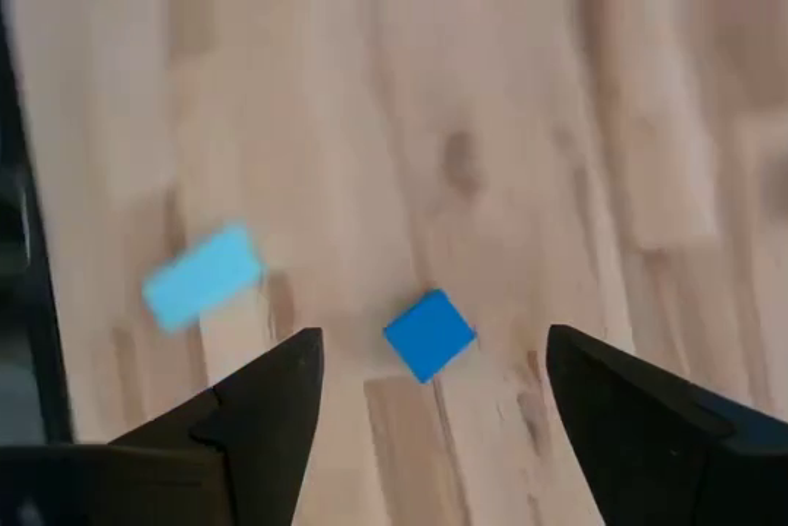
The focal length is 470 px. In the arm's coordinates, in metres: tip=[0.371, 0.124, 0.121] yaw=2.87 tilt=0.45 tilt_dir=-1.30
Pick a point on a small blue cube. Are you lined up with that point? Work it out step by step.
Small blue cube: at (429, 335)
Going straight down, the gripper lands at: (481, 307)
Gap right in the image ≈ -0.023 m
Gap up in the image ≈ -0.013 m
Image right, in the arm's axes = (cos(yaw), sin(yaw)) = (cos(2.87), sin(2.87)) = (-0.963, 0.268)
Image up, in the arm's axes = (-sin(yaw), cos(yaw)) = (-0.268, -0.963)
Move = gap right × image right + gap up × image up = -0.023 × (-0.963, 0.268) + (-0.013) × (-0.268, -0.963) = (0.026, 0.006) m
Target = tip + move = (0.371, 0.124) + (0.026, 0.006) = (0.397, 0.130) m
Distance to move = √(0.026² + 0.006²) = 0.027 m
Lined up (within 0.02 m)? 0.027 ≥ 0.02, so no
